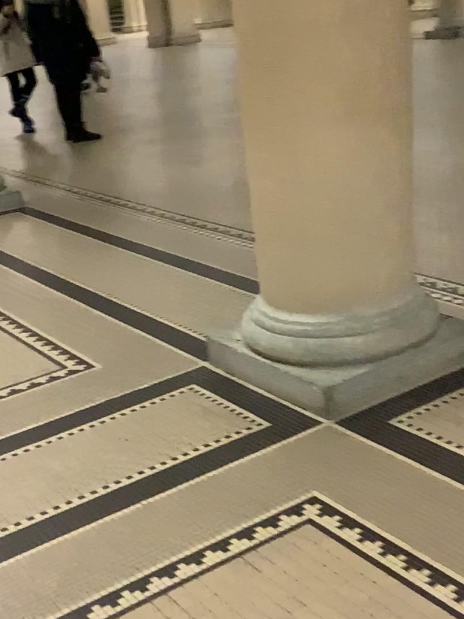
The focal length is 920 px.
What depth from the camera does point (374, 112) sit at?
2.88m

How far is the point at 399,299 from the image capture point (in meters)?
3.25

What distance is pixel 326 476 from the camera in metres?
2.61

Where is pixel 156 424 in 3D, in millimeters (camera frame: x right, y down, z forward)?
(-250, 383, 3046)

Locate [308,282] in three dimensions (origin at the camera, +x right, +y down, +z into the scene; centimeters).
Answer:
(25, -9, 308)

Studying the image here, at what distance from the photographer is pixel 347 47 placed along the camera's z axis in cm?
279

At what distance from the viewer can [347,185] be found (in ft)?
9.66

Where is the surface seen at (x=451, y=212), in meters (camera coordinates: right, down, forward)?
(1.17, -0.52, 5.00)

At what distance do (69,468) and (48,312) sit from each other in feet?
5.23

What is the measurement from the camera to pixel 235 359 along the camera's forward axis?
3.47m

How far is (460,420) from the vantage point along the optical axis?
2.84 metres

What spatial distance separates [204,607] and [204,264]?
277 cm

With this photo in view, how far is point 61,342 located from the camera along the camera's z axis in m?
3.90

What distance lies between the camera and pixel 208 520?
2.45 metres
